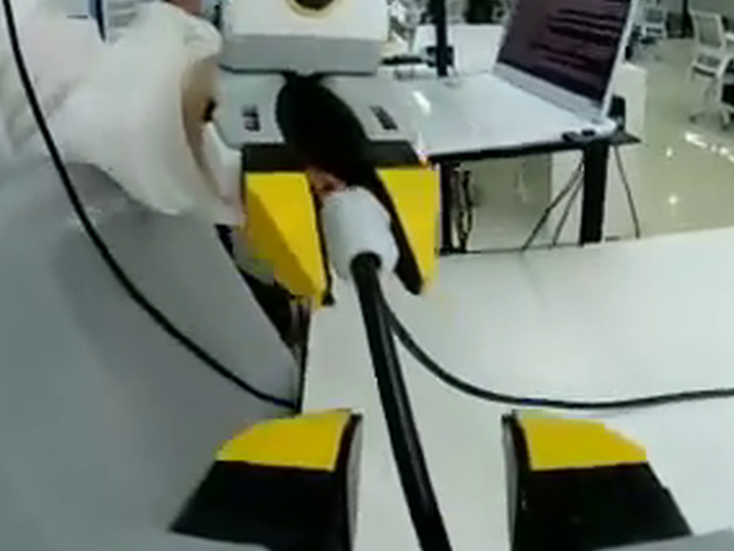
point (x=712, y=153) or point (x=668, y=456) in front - point (x=668, y=456)
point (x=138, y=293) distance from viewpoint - 30 centimeters
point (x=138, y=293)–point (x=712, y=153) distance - 381 centimeters
